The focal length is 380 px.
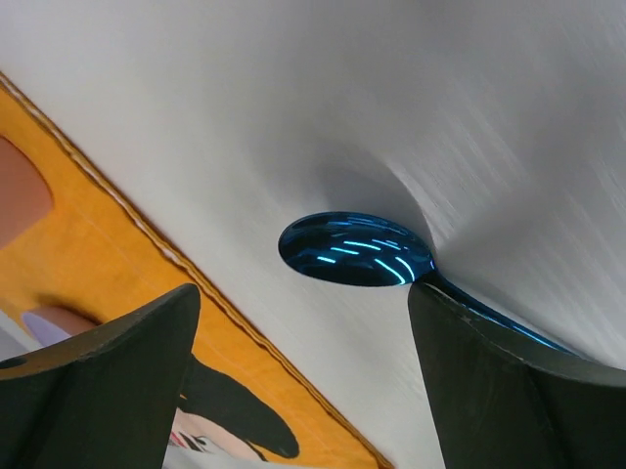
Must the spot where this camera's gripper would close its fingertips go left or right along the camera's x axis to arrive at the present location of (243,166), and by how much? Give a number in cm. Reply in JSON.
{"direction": "left", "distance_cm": 2.4}

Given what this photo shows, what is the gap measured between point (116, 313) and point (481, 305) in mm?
301

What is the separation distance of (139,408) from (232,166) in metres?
0.094

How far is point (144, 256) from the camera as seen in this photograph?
236 millimetres

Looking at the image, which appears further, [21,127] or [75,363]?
[21,127]

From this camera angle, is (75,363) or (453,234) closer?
(75,363)

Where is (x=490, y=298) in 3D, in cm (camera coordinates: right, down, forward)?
(6.2, 2.1, 13.3)

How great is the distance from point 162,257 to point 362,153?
151 mm

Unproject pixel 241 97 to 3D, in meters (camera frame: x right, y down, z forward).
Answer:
(-0.025, -0.049, 0.133)

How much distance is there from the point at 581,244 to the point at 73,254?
1.051 ft

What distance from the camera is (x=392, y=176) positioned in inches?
4.85

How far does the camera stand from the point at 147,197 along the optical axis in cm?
20.0

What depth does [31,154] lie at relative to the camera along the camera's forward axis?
0.754ft

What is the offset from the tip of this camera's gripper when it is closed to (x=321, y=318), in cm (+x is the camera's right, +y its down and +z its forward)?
(0.8, 2.0, 4.1)

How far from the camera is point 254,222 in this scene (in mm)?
170

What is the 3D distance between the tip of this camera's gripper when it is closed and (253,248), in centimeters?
4.4

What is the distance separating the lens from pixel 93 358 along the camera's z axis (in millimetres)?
77

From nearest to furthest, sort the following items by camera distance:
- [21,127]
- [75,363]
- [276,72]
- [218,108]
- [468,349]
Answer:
[75,363] → [468,349] → [276,72] → [218,108] → [21,127]

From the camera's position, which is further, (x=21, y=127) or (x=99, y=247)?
(x=99, y=247)

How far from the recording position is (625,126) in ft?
0.284

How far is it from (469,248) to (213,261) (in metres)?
0.132

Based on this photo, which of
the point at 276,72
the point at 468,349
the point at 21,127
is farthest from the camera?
the point at 21,127

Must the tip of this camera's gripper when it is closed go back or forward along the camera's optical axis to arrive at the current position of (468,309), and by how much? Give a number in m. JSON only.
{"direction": "back", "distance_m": 0.034}

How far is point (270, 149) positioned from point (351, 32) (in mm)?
52

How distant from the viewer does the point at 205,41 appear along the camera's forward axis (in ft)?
0.415

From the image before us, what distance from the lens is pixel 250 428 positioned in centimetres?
34.8

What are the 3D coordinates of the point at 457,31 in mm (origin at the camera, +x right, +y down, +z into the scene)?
(35, -50, 91)
